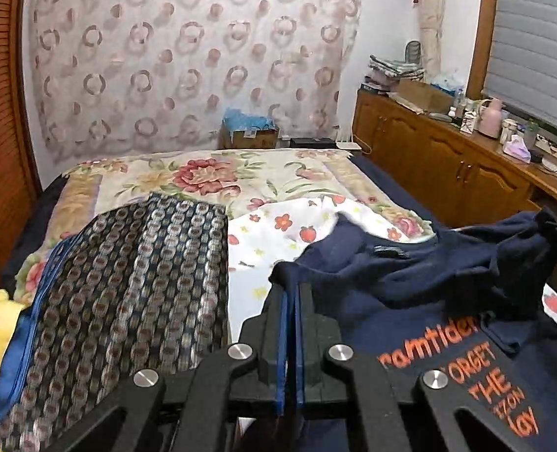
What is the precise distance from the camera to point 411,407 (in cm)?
6.2

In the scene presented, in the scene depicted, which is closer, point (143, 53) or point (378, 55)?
point (143, 53)

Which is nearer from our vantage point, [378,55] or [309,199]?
[309,199]

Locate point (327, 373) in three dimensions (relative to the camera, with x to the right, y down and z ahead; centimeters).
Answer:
(1.3, 4.0, 7.5)

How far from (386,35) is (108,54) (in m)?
1.988

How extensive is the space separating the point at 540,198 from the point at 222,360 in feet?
5.101

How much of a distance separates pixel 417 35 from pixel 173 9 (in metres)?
1.772

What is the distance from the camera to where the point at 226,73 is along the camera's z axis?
70.52 inches

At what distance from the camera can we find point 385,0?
5.651ft

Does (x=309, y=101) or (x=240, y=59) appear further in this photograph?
(x=309, y=101)

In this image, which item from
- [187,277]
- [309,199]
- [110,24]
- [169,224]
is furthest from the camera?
[110,24]

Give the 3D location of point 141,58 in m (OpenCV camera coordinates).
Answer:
(-0.859, -1.027, 1.543)

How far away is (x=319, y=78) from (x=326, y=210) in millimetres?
1496

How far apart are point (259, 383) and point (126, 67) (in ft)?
6.641

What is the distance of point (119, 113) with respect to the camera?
5.545 ft

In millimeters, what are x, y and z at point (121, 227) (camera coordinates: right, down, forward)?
(-172, 3, 302)

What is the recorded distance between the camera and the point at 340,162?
1433 millimetres

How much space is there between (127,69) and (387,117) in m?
1.742

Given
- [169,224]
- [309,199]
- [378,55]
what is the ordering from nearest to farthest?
[169,224]
[309,199]
[378,55]

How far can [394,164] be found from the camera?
1928mm

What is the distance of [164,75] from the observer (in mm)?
1660

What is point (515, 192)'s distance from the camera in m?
1.094

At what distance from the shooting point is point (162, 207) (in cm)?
33.8
